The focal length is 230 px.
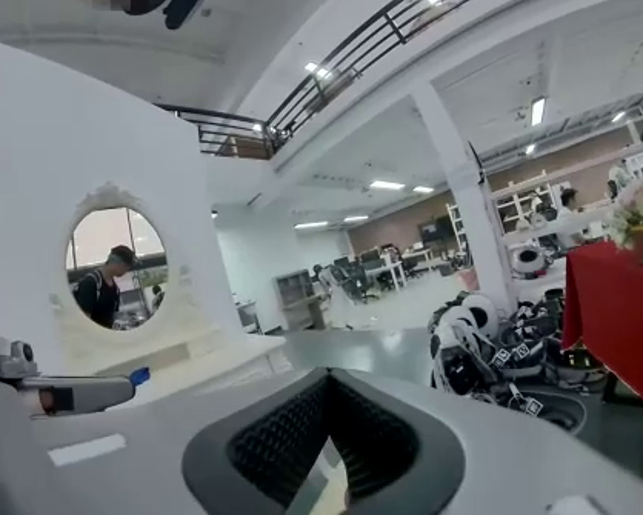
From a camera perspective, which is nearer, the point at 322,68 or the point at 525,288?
the point at 525,288

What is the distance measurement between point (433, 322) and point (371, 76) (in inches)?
94.67

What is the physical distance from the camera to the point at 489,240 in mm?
1668

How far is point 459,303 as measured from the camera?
161.1cm

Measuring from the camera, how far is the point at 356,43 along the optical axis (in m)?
2.25

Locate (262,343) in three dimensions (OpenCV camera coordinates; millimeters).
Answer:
(-233, 339, 874)

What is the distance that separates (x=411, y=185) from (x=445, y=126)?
3.33 m

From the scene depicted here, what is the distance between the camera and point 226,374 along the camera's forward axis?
669mm

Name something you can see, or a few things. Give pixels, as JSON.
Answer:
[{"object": "mirror", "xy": [116, 260]}]

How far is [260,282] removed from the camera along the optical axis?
4051 mm

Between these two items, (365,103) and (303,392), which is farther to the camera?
(365,103)

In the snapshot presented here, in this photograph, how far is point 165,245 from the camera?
96.3cm

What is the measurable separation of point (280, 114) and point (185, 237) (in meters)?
3.44

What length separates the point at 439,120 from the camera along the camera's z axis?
174.8cm

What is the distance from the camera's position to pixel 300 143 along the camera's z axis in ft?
9.44

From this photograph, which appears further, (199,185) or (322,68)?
(322,68)

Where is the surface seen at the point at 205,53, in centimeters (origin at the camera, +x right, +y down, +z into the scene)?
(-210.0, -360.5, 306.6)

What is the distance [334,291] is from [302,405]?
388.7cm
